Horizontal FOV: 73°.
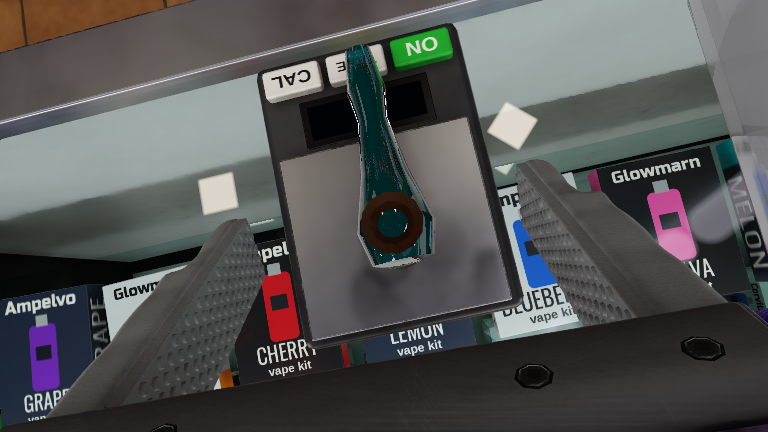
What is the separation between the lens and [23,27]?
1432 millimetres

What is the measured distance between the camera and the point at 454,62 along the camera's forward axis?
0.870ft

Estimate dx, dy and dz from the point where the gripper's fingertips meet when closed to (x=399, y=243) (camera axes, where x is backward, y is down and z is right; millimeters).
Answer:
(-25, 9, 6)

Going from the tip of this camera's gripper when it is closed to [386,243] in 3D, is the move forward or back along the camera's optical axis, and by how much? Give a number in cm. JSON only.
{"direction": "forward", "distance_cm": 2.6}

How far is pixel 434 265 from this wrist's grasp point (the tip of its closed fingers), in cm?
6.7

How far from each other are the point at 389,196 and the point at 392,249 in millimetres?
22

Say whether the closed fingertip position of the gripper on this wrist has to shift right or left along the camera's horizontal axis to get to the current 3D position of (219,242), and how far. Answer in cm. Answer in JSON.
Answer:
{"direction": "left", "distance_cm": 5.3}

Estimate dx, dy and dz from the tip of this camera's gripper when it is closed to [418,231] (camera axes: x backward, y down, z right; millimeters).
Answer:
(-25, 4, 14)

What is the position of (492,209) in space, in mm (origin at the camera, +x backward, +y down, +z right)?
(-254, -3, 53)

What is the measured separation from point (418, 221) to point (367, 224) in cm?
2.1

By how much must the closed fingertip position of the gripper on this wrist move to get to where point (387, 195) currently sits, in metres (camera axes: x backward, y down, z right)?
(-0.028, -0.011, 0.001)

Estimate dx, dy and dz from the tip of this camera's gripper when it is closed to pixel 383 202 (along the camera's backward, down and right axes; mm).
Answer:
(-28, -8, -1)

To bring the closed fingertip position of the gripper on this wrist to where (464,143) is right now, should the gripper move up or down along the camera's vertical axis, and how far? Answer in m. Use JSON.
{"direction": "up", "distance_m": 0.037}

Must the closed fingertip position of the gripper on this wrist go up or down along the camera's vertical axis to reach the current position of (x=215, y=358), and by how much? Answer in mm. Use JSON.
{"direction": "down", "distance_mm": 36}

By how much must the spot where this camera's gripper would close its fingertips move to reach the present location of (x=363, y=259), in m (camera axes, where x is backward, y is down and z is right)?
(-0.064, 0.019, -0.010)

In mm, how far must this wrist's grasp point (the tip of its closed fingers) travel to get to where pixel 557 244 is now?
66

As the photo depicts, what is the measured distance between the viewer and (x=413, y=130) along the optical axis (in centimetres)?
25.5

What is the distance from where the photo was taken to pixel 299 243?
0.254 m

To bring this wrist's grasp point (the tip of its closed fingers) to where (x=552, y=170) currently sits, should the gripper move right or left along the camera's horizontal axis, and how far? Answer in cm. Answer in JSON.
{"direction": "right", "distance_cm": 5.2}
